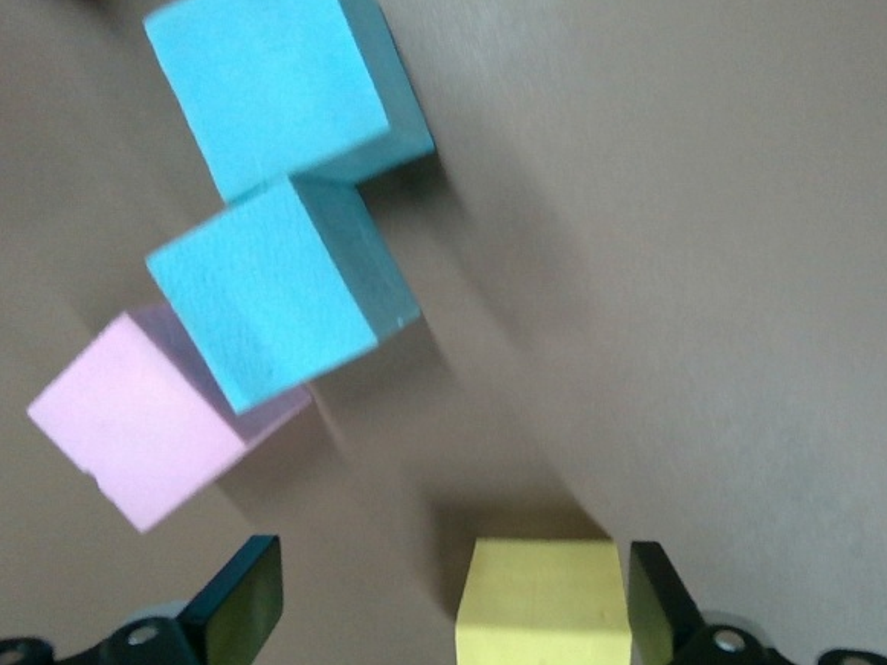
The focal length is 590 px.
1. Is the pink block located at (138, 411) at a distance of less than 0.06 metres from the tips of the gripper fingers?
A: Yes
B: No
B
2. my fingertips and the cyan block located at (286, 287): how far apart?
A: 0.19 metres
B: 0.10 metres
C: 0.36 metres
D: 0.68 metres
B
